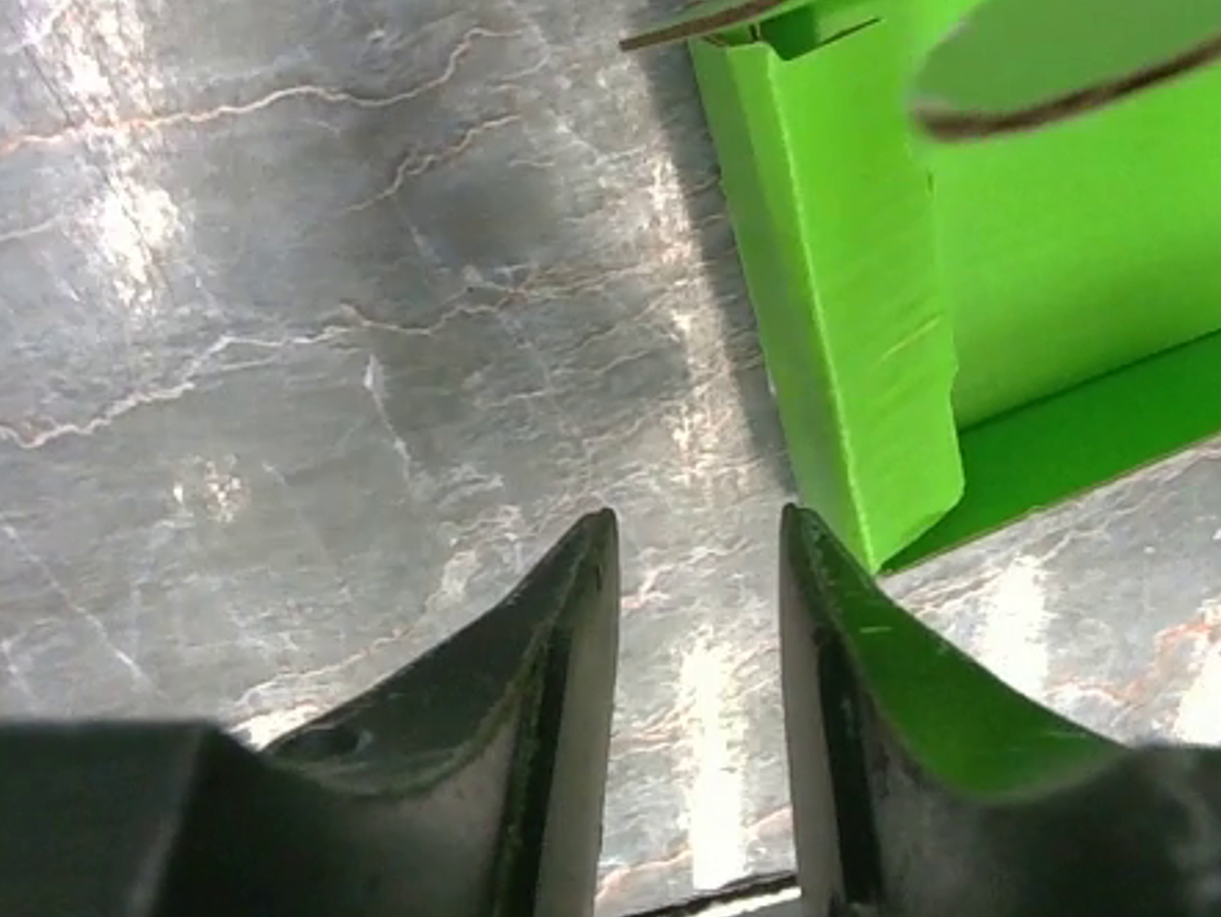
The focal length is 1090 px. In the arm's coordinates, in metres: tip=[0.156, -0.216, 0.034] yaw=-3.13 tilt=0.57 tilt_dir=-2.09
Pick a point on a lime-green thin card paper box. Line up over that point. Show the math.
Lime-green thin card paper box: pixel (1100, 161)
Spot straight below the gripper: (644, 465)
Gap right in the image ≈ 0.076 m
Gap up in the image ≈ 0.044 m
Image right, in the arm's axes = (cos(yaw), sin(yaw)) = (cos(-3.13), sin(-3.13)) = (-1.000, -0.012)
Image up, in the arm's axes = (-sin(yaw), cos(yaw)) = (0.012, -1.000)
Move = gap right * image right + gap up * image up = 0.076 * (-1.000, -0.012) + 0.044 * (0.012, -1.000) = (-0.075, -0.045) m
Target = tip + move = (0.156, -0.216) + (-0.075, -0.045) = (0.081, -0.261) m
Distance to move = sqrt((-0.075)^2 + (-0.045)^2) = 0.087 m
Already lined up (within 0.02 m)? 0.087 >= 0.02, so no
